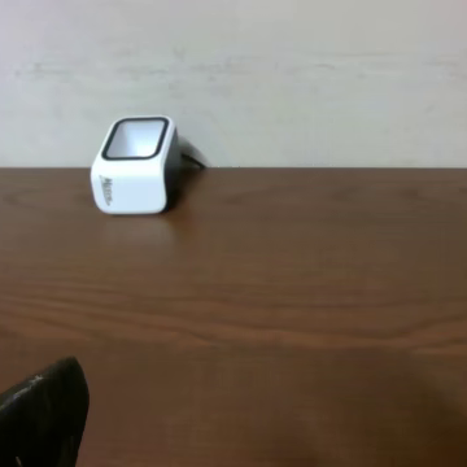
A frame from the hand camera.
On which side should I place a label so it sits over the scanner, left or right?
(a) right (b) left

(b) left

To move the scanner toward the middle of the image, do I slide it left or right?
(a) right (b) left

(a) right

